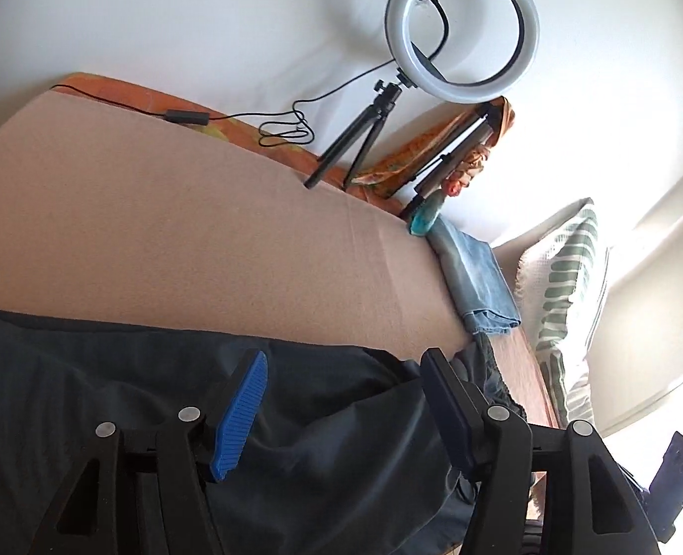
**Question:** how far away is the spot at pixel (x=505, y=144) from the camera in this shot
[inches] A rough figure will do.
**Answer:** 20 in

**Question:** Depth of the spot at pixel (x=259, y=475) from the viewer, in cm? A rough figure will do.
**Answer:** 17 cm

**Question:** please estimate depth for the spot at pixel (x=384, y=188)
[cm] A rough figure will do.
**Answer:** 55 cm

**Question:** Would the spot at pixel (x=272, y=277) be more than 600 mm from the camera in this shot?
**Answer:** no

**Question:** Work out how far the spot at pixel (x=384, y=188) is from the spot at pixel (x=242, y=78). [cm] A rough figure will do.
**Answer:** 32 cm

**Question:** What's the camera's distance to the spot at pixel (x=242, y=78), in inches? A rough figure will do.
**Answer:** 15 in

